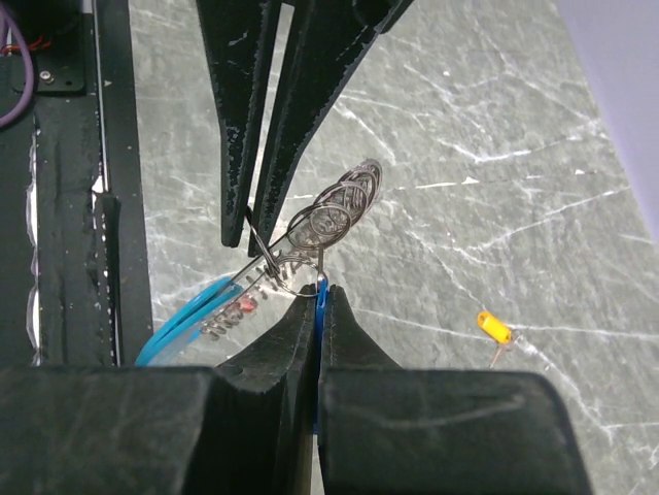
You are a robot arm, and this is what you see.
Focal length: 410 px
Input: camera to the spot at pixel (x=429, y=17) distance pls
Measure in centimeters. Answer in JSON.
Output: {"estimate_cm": 63.8}
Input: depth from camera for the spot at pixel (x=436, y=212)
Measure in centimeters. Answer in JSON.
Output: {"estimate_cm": 53.3}
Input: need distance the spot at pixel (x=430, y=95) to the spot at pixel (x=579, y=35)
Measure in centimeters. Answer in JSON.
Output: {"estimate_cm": 34.0}
